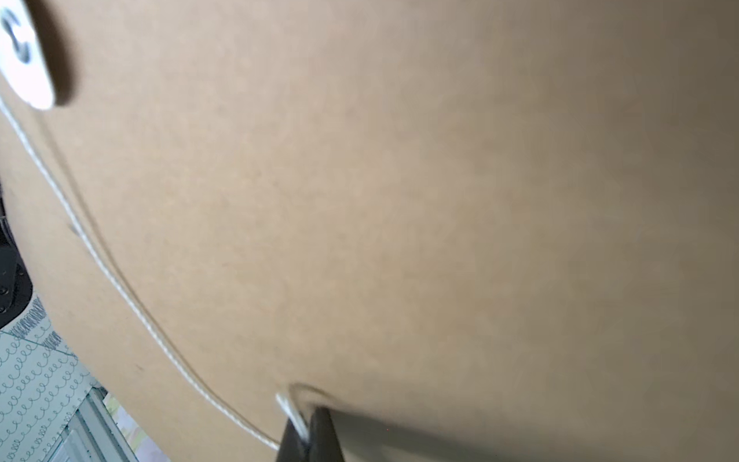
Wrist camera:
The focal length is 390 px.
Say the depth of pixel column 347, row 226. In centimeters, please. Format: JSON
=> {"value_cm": 5.4}
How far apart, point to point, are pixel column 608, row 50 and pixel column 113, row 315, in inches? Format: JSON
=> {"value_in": 5.5}
